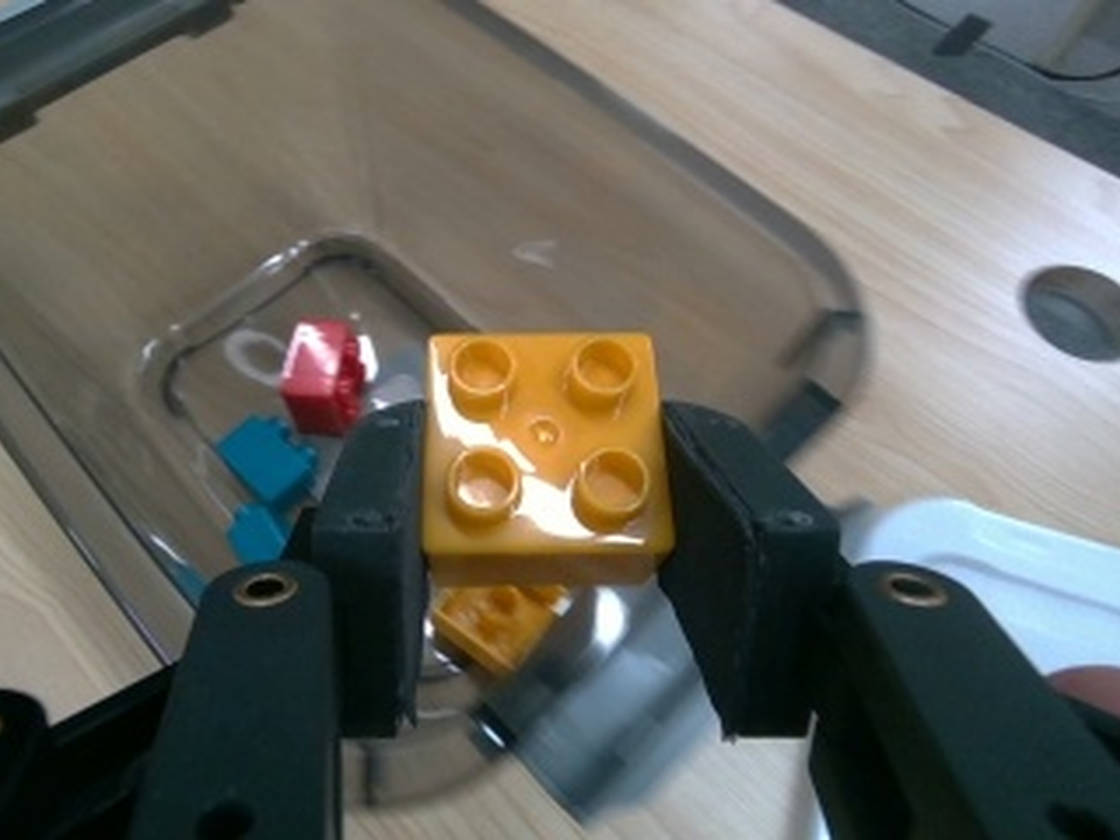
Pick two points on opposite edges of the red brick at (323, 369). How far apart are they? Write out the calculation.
Physical size ≈ 4.1 cm
Opposite edges: (323, 320), (323, 432)
Size in pixels = 432 − 320 = 112 px
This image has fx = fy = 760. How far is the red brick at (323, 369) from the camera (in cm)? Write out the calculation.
Distance from the camera = focal length × physical size ÷ size in pixels = 760 × 4.1 ÷ 112 = 27.8 cm
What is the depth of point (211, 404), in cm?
30.3
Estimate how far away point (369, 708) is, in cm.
7.7
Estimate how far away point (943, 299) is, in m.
0.323
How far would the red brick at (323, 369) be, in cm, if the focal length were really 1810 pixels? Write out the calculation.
Distance from the camera = focal length × physical size ÷ size in pixels = 1810 × 4.1 ÷ 112 = 66.3 cm
